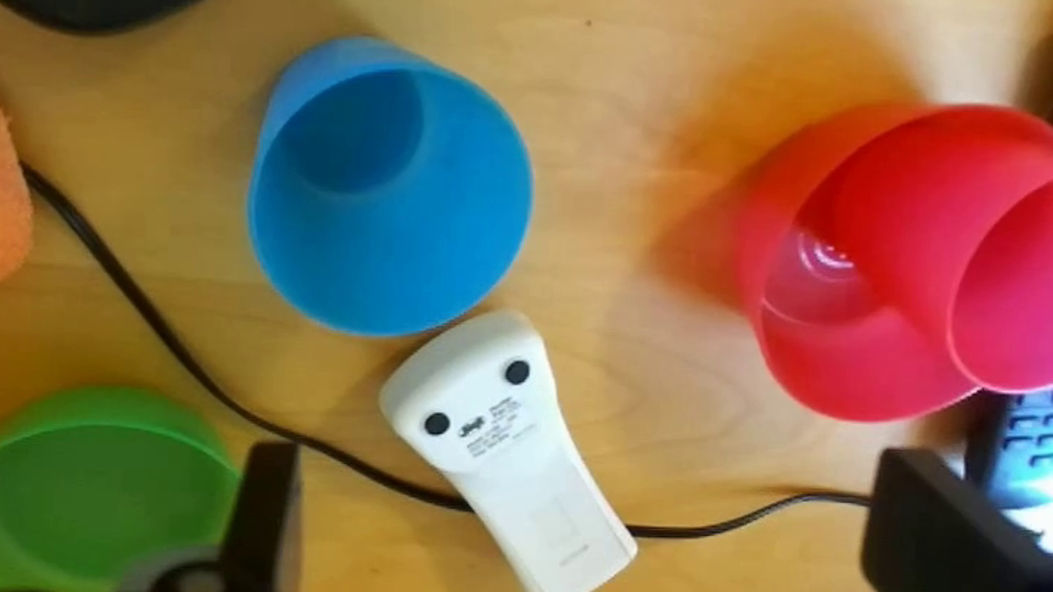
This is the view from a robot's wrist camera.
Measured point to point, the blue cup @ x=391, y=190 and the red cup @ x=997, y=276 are 8.7 inches apart.
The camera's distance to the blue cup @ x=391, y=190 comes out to 14.3 inches.
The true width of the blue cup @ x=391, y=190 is 3.6 inches.
